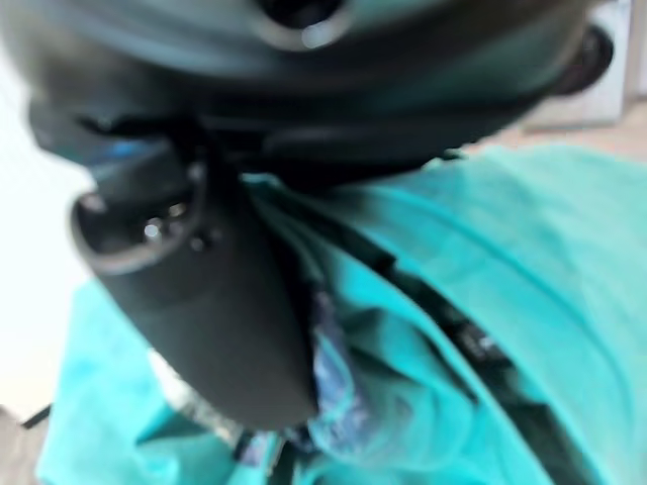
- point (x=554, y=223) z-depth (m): 0.085
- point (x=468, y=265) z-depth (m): 0.075
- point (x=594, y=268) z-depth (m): 0.080
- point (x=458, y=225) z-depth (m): 0.076
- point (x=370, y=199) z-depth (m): 0.077
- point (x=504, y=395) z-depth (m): 0.073
